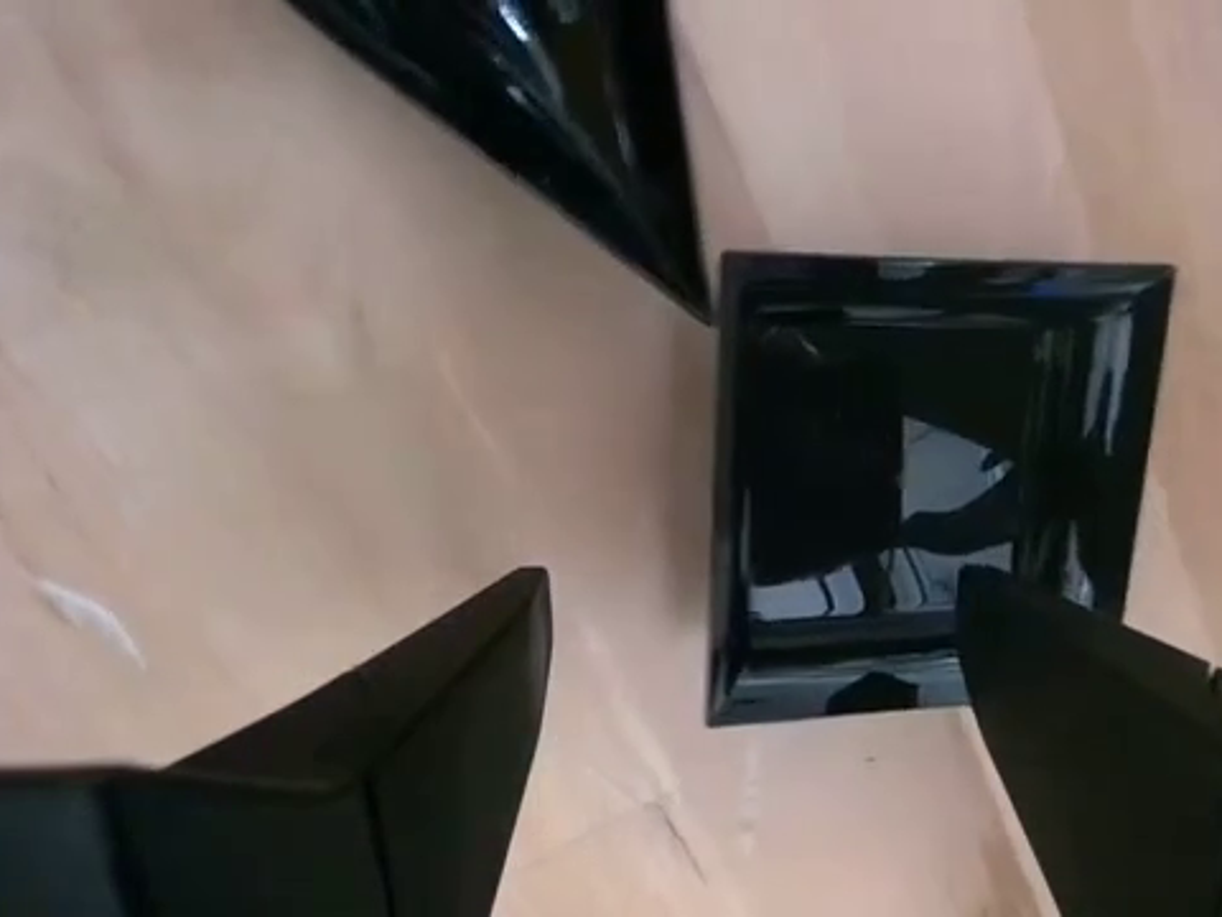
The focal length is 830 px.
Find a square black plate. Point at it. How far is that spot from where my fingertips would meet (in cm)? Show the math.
Where the fingertips would meet: at (762, 611), depth ≈ 11.0 cm
Square black plate: at (938, 383), depth ≈ 11.6 cm
Forward = object depth − fingertip depth = 11.6 − 11.0 = 0.6 cm
Right of the fingertips ≈ 2.5 cm
Down from the fingertips ≈ -3.1 cm
Total distance = √(forward² + right² + down²) = √(0.6² + 2.5² + (-3.1)²) = 4.0 cm
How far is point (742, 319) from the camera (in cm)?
10.8
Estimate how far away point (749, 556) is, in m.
0.117
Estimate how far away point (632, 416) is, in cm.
11.7
